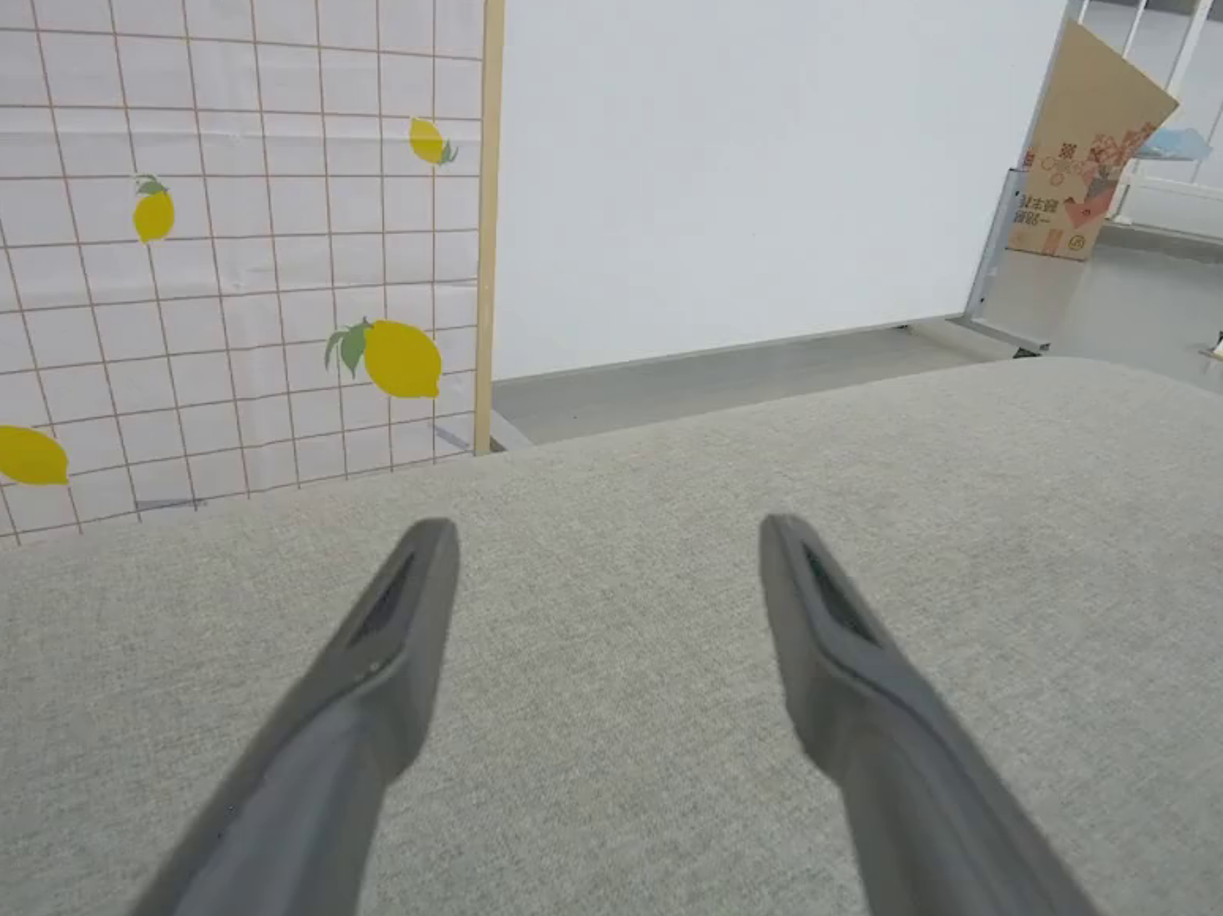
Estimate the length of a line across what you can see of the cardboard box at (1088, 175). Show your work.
True size ≈ 52.9 cm
Endpoints: (1065, 257), (1122, 57)
Apparent size = √((1122 - 1065)² + (257 - 57)²) = 208 px
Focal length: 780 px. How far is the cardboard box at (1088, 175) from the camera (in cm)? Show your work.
Distance from the camera = focal length × true size / apparent size = 780 × 52.9 / 208 = 198.4 cm
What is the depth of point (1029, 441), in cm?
37.6
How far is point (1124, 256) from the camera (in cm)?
248.3
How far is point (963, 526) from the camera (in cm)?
30.0
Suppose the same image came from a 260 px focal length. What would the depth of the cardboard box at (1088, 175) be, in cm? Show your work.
Distance from the camera = focal length × true size / apparent size = 260 × 52.9 / 208 = 66.1 cm
